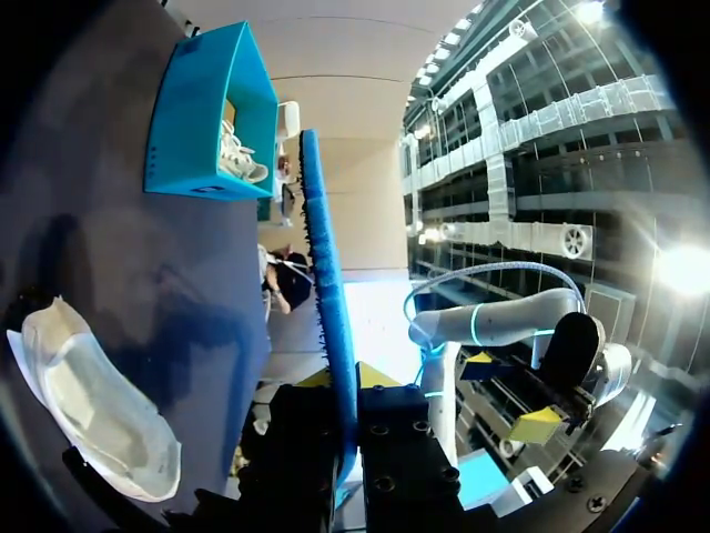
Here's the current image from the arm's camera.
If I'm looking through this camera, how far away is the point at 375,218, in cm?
241.3 cm
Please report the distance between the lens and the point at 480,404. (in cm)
461.3 cm
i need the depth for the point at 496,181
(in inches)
152.8 in
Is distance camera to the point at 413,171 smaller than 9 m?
yes
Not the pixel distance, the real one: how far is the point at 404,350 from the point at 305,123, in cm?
251.2 cm
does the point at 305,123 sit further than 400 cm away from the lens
no
